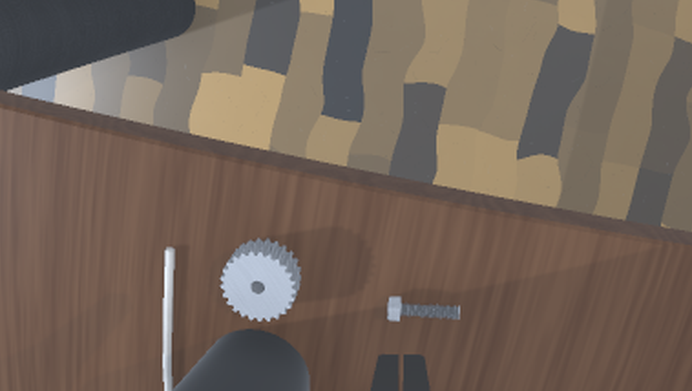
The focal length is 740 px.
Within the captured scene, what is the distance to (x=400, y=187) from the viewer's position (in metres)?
0.39

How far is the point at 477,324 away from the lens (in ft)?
1.30

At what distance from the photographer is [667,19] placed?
3.112ft

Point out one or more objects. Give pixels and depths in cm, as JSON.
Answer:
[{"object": "bolt", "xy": [415, 309], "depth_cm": 38.7}, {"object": "gear", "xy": [262, 280], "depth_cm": 38.0}]

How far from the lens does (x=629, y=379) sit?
1.306 ft
